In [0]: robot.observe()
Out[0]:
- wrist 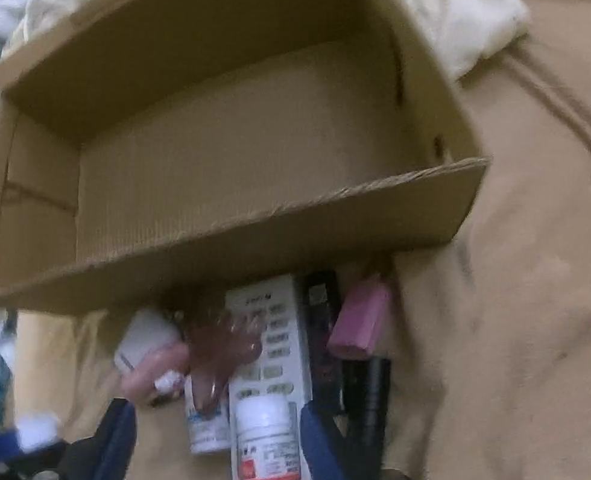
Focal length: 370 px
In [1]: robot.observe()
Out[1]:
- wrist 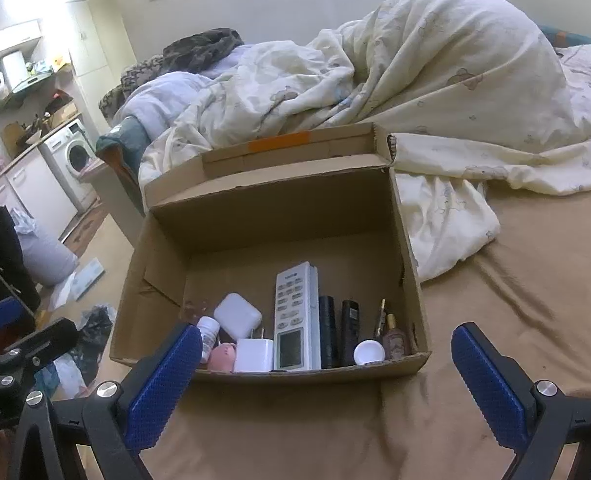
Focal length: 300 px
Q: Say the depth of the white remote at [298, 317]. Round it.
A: 28 cm
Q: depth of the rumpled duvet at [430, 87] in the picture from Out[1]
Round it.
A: 41 cm
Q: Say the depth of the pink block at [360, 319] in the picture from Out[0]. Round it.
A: 17 cm
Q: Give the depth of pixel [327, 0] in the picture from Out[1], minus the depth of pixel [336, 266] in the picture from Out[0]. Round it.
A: 103 cm
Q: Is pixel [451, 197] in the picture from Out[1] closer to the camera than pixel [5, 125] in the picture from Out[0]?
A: No
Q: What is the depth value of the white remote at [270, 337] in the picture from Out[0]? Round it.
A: 19 cm
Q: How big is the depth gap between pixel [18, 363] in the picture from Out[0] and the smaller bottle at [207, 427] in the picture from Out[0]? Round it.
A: 11 cm
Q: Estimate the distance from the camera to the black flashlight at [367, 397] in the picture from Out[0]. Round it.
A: 17 cm
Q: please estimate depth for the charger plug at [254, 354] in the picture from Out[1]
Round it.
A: 28 cm
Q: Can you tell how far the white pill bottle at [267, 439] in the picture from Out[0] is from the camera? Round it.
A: 14 cm
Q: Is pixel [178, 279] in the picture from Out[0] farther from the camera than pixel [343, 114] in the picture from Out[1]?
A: No
